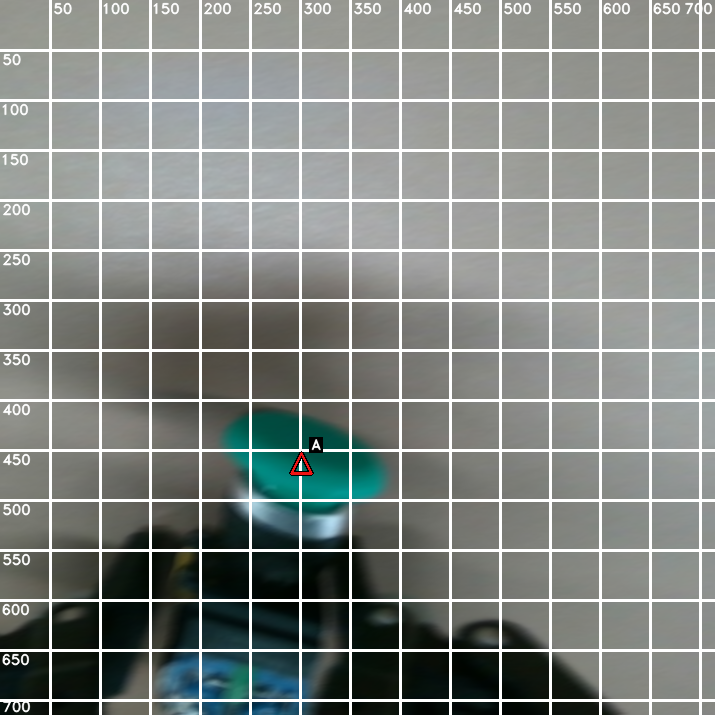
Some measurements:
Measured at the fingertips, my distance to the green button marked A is 5.2 cm.
